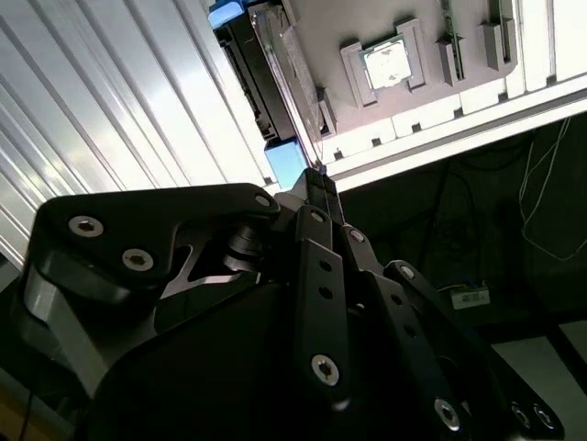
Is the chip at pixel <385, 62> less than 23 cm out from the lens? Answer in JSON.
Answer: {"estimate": false}
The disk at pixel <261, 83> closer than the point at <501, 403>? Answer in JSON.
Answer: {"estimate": false}
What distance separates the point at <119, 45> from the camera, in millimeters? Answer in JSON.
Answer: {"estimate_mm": 329}
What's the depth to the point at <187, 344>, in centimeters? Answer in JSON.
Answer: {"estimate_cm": 6.5}
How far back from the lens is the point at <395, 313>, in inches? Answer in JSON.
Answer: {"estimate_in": 3.5}
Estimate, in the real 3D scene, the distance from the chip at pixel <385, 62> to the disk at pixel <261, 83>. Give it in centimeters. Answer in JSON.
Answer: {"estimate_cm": 16.1}
